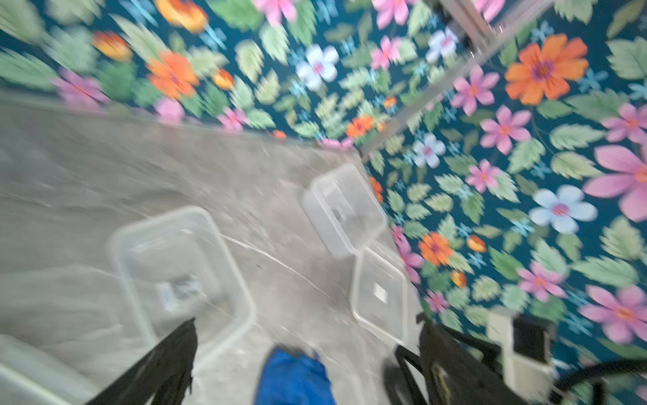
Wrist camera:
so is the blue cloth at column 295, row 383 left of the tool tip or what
Yes.

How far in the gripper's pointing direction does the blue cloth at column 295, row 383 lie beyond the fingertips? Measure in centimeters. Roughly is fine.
13 centimeters.

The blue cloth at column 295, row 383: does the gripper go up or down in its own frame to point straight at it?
Down.

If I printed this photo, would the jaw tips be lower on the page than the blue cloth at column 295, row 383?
No.

